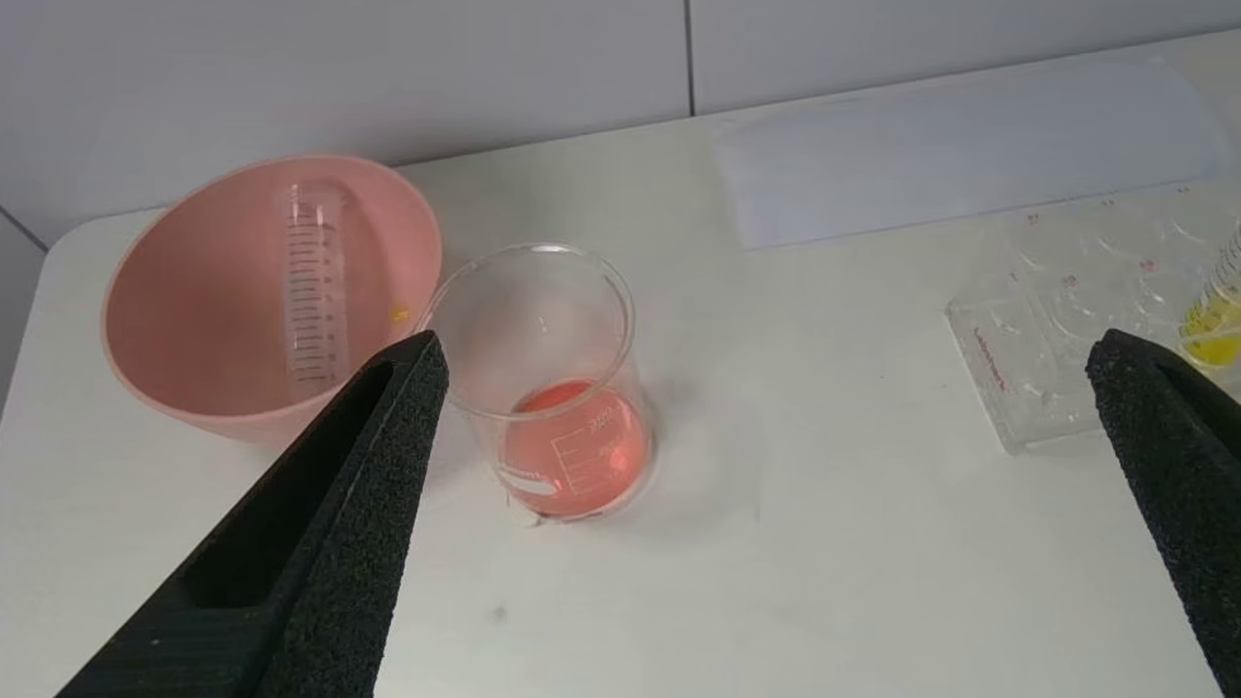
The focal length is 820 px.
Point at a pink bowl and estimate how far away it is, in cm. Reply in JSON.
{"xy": [175, 311], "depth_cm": 39.0}
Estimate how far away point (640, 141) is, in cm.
50.2
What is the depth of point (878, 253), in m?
0.453
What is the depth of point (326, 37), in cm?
42.0
